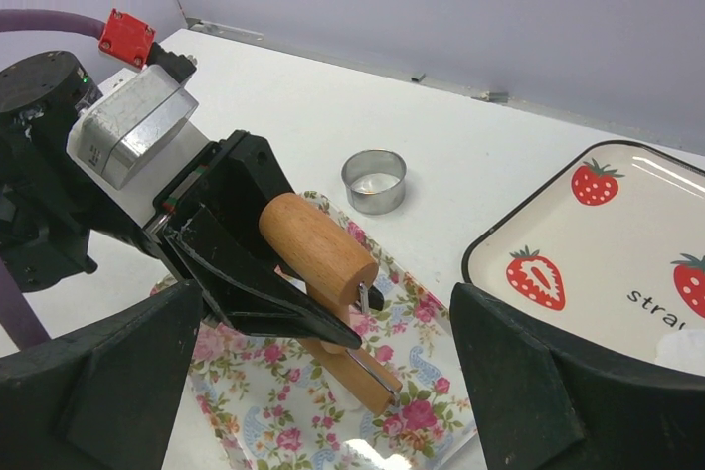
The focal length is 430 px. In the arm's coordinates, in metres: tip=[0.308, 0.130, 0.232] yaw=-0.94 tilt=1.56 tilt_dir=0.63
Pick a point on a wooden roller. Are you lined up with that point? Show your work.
Wooden roller: at (314, 245)
Spot straight below the gripper: (378, 451)
Offset right in the image ≈ -0.010 m
Offset up in the image ≈ 0.043 m
Image right, in the arm's axes = (cos(yaw), sin(yaw)) = (cos(-0.94), sin(-0.94)) = (0.590, -0.808)
Image up, in the arm's axes = (-sin(yaw), cos(yaw)) = (0.808, 0.590)
Move = offset right × image right + offset up × image up = -0.010 × (0.590, -0.808) + 0.043 × (0.808, 0.590) = (0.029, 0.033) m
New position = tip + move = (0.308, 0.130) + (0.029, 0.033) = (0.337, 0.163) m
Distance to move = √(0.029² + 0.033²) = 0.044 m
Lined up (within 0.02 m)? 0.044 ≥ 0.02, so no
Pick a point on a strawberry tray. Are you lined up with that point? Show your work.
Strawberry tray: at (619, 257)
Spot straight below the gripper: (378, 451)
Offset right in the image ≈ 0.233 m
Offset up in the image ≈ 0.151 m
Image right, in the arm's axes = (cos(yaw), sin(yaw)) = (cos(-0.94), sin(-0.94)) = (0.590, -0.808)
Image up, in the arm's axes = (-sin(yaw), cos(yaw)) = (0.808, 0.590)
Move = offset right × image right + offset up × image up = 0.233 × (0.590, -0.808) + 0.151 × (0.808, 0.590) = (0.259, -0.099) m
New position = tip + move = (0.308, 0.130) + (0.259, -0.099) = (0.567, 0.031) m
Distance to move = √(0.259² + (-0.099)²) = 0.277 m
Lined up (within 0.02 m)? 0.277 ≥ 0.02, so no
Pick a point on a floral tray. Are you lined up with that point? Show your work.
Floral tray: at (291, 431)
Spot straight below the gripper: (378, 451)
Offset right in the image ≈ -0.068 m
Offset up in the image ≈ 0.017 m
Image right, in the arm's axes = (cos(yaw), sin(yaw)) = (cos(-0.94), sin(-0.94)) = (0.590, -0.808)
Image up, in the arm's axes = (-sin(yaw), cos(yaw)) = (0.808, 0.590)
Move = offset right × image right + offset up × image up = -0.068 × (0.590, -0.808) + 0.017 × (0.808, 0.590) = (-0.026, 0.065) m
New position = tip + move = (0.308, 0.130) + (-0.026, 0.065) = (0.282, 0.195) m
Distance to move = √((-0.026)² + 0.065²) = 0.070 m
Lined up (within 0.02 m)? 0.070 ≥ 0.02, so no
